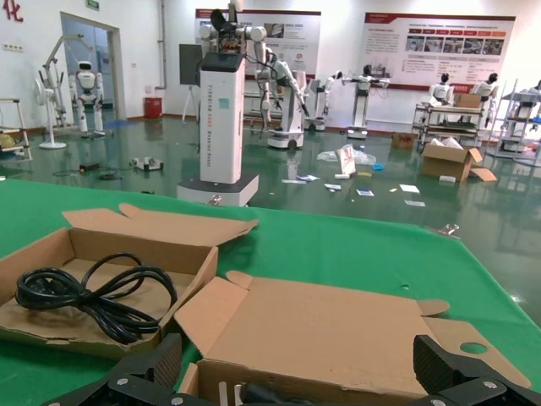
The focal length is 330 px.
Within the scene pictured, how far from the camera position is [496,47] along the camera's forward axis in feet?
18.588

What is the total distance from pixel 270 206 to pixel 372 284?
2.500 metres

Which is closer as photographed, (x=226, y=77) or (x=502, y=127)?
(x=226, y=77)

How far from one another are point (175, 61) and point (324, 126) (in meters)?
3.463

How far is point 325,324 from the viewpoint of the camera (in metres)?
0.389

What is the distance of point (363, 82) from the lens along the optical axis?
5.940 metres

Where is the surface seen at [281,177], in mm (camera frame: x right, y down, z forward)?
(111, -321, 3849)

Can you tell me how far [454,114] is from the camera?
5322 mm

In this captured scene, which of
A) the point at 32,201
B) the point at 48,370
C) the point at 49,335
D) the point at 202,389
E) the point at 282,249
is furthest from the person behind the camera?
the point at 32,201

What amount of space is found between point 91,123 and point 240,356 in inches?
254.16

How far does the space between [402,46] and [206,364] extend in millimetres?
6845

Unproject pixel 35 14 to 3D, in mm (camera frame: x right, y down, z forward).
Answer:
(-3449, -2764, 4765)

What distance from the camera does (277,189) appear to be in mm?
3494

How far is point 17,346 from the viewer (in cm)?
35.5

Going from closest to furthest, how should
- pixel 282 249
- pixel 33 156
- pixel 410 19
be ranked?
1. pixel 282 249
2. pixel 33 156
3. pixel 410 19

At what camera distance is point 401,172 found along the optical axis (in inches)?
173.39

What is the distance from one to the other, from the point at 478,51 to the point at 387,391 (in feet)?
23.265

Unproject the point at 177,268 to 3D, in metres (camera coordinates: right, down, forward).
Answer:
(-0.147, 0.098, 0.512)

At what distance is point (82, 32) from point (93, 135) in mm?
1815

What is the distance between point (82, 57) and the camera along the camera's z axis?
5.715 meters

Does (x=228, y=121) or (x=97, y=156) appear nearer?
(x=228, y=121)

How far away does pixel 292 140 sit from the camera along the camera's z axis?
201.04 inches
